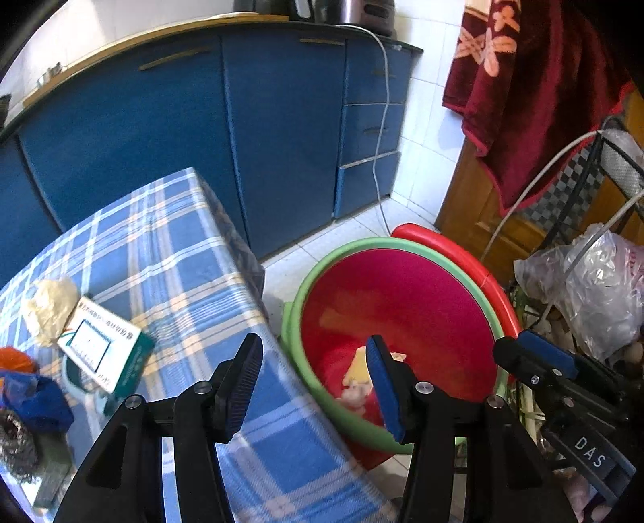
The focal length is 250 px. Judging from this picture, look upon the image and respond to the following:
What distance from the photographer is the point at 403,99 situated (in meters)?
0.785

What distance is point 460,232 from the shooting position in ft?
2.824

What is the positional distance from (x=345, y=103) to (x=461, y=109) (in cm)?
38.9

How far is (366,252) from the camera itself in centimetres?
30.2

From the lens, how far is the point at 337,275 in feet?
0.969

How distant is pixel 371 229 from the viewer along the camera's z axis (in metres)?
1.046

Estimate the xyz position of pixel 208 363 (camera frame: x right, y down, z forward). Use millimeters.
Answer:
(-67, 55, 138)

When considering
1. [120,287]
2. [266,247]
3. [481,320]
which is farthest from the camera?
[266,247]

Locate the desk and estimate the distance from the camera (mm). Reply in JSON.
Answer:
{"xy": [193, 282], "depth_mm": 175}

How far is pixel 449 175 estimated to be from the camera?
0.887 meters

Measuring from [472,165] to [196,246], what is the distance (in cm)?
87.0

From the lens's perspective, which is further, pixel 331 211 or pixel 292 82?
pixel 331 211

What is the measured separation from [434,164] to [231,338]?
1.082 m

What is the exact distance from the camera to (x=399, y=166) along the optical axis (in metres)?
1.051

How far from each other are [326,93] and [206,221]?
606mm

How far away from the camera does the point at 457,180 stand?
79.8 cm

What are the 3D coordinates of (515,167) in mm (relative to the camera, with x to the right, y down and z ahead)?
(609, -327, 523)

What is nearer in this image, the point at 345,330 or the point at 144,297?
the point at 144,297
